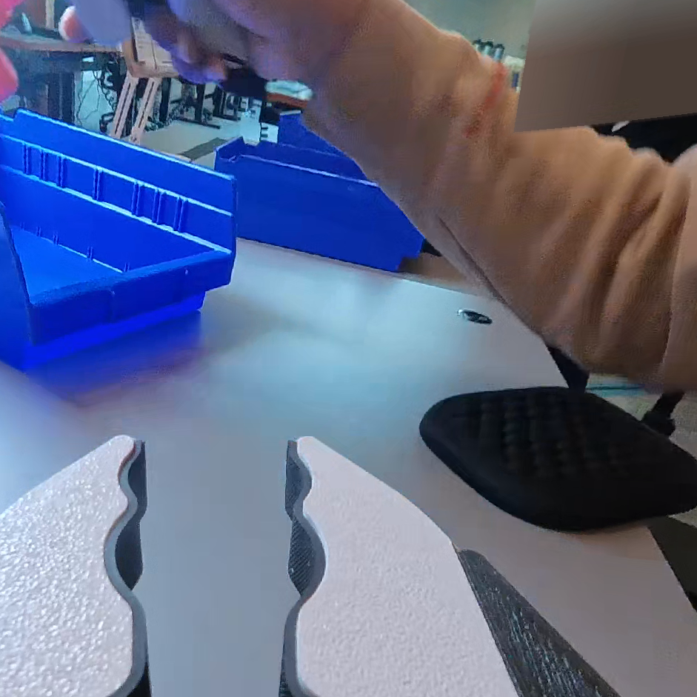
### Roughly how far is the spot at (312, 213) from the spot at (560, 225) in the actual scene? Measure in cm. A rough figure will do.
37 cm.

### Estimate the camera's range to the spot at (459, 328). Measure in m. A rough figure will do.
0.63 m.

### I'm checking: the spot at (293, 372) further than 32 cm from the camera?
Yes.

